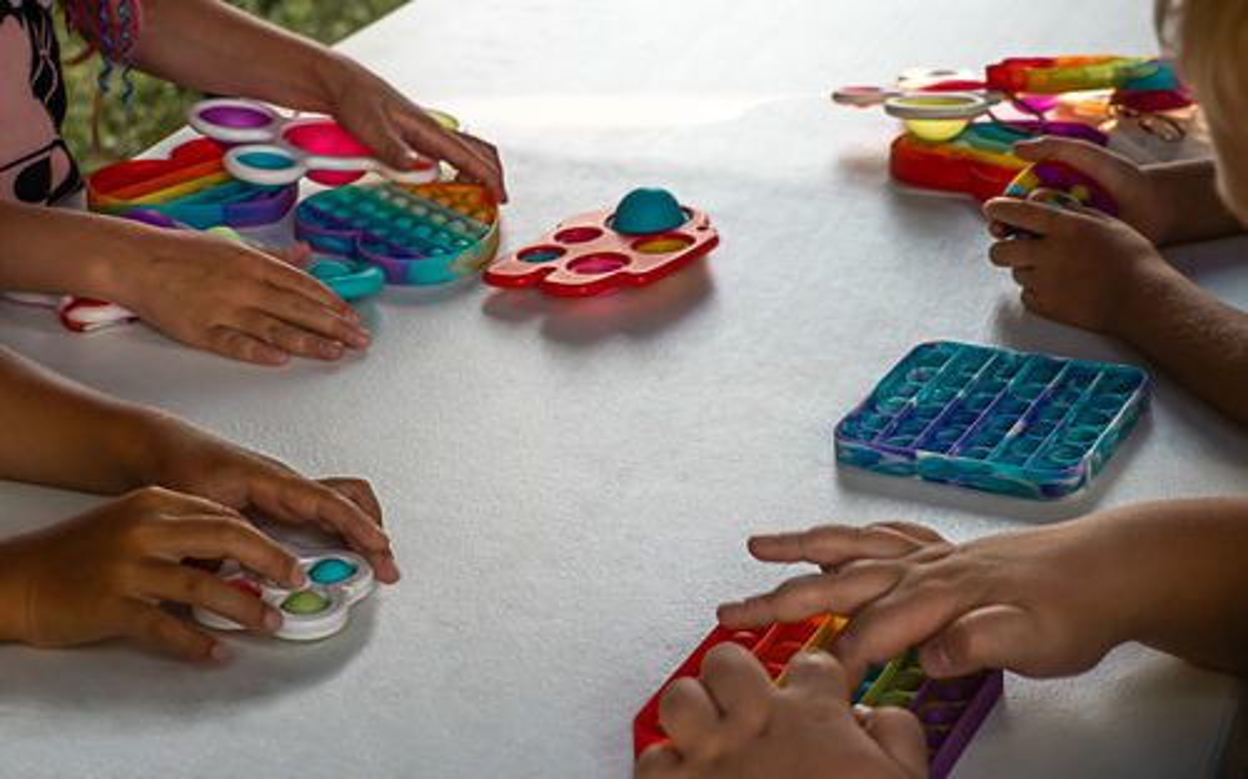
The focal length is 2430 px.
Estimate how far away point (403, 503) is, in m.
1.08
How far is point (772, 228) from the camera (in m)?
1.34
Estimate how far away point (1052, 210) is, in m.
1.25
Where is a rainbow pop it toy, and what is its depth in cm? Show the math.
Pixel: (994, 420)
Endpoints: (837, 425), (1146, 408)
Apparent span = sqrt((1146 - 837)^2 + (425 - 408)^2) = 309 px
Actual span: about 14.0 cm
Depth = focal length * actual span / apparent span = 2430 * 14.0 / 309 = 110.1 cm
